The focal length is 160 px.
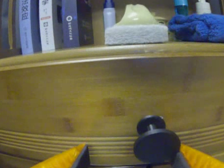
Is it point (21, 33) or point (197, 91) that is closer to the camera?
point (197, 91)

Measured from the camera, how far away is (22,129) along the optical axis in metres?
0.153

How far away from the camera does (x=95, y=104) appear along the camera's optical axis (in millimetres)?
137

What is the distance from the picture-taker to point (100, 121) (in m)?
0.141

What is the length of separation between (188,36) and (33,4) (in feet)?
1.119

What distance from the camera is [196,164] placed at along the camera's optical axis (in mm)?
94

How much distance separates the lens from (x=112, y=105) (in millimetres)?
136

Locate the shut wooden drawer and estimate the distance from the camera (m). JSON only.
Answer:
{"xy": [105, 98], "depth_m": 0.135}

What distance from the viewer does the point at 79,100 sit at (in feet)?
0.451

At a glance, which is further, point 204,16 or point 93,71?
point 204,16

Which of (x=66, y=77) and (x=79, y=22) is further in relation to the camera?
(x=79, y=22)

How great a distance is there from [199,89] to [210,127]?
5.2 centimetres

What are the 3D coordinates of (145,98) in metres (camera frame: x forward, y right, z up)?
(0.133, 0.028, -0.014)

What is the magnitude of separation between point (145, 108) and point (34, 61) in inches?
4.37

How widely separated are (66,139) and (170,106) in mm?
108

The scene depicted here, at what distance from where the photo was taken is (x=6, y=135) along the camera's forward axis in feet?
0.522

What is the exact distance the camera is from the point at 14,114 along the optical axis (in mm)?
150

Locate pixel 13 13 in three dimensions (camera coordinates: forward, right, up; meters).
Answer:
(0.276, -0.226, 0.179)
